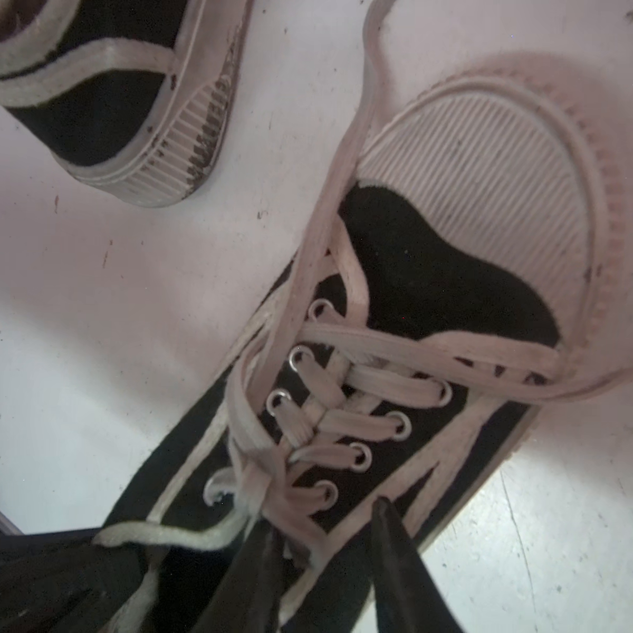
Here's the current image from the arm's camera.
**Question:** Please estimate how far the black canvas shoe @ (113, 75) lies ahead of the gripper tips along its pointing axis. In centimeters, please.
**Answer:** 8.7cm

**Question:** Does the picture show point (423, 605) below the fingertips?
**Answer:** Yes

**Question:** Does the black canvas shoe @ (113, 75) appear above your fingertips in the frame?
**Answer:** Yes

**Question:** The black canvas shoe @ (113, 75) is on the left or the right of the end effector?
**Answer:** Left

